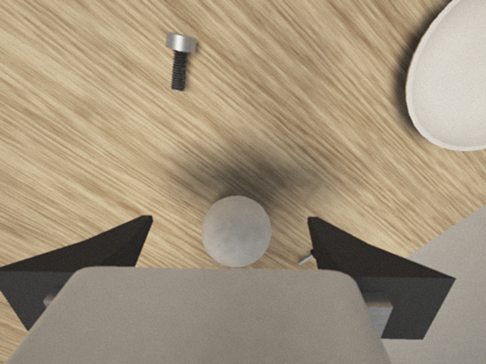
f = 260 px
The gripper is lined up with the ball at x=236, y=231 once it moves 0.00 m to the right and 0.04 m down.
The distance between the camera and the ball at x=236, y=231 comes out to 0.18 m.
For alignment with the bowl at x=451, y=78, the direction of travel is right.
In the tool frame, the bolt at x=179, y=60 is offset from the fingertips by 0.04 m to the left, 0.07 m up and 0.08 m forward.
